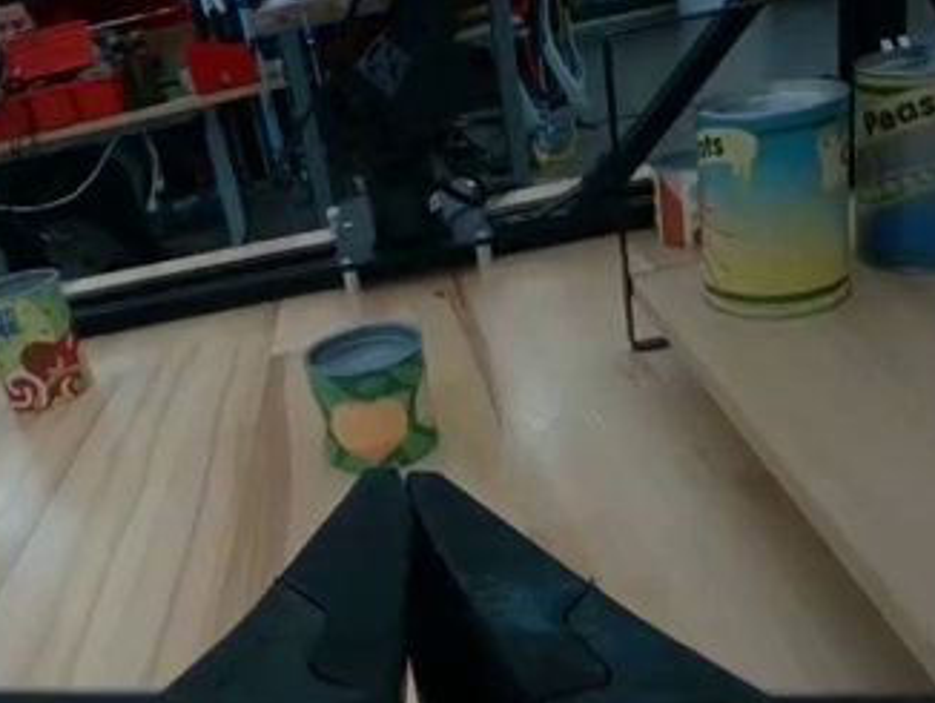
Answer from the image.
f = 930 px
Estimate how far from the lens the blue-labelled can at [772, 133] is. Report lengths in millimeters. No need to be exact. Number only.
416
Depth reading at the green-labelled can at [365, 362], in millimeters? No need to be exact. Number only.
474
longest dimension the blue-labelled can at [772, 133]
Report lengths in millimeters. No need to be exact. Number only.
110
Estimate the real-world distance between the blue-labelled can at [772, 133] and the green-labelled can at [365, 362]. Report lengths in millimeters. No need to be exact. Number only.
217
